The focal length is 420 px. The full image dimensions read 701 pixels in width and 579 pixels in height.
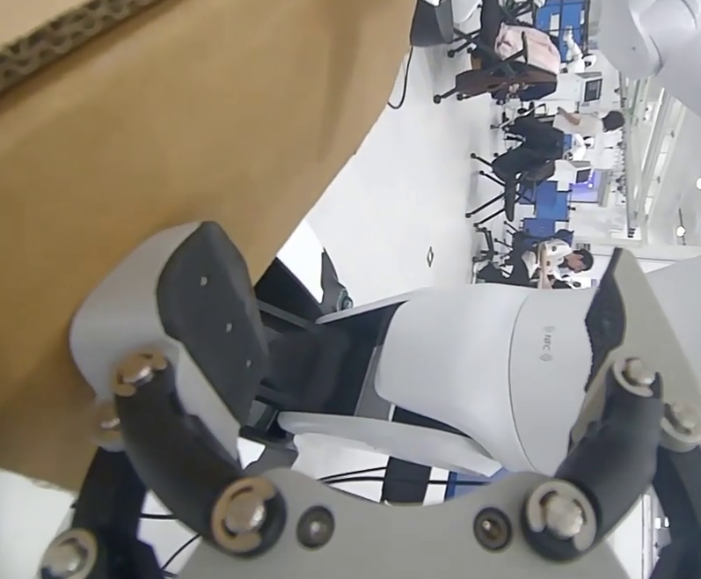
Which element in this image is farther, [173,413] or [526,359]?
[526,359]

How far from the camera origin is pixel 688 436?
0.072 meters

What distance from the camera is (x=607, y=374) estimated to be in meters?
0.080

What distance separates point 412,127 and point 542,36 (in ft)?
3.468

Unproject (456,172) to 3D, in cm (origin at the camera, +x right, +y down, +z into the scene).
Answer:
(90.0, -99.0, 343.0)

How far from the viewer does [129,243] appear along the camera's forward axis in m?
0.094

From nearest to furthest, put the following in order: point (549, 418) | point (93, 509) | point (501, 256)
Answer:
point (93, 509), point (549, 418), point (501, 256)

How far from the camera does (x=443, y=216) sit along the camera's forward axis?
127.37 inches

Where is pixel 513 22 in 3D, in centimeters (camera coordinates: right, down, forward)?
(102.4, -169.8, 236.5)

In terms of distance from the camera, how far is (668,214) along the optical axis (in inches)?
194.28

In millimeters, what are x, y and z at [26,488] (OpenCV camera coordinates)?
(-159, 98, 231)

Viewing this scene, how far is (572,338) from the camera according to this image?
0.411m

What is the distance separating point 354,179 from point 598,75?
466.5 cm

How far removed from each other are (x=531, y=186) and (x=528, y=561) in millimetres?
4954

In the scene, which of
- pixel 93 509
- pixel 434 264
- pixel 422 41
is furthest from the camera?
pixel 434 264

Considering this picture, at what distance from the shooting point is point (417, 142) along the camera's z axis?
8.306ft

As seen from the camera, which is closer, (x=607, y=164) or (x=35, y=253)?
(x=35, y=253)

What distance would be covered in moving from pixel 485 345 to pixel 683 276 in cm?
20.9

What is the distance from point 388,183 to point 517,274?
242.5 cm

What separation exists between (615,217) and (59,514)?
5938 millimetres

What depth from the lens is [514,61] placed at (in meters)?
2.285

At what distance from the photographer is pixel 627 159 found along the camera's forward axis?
192.97 inches
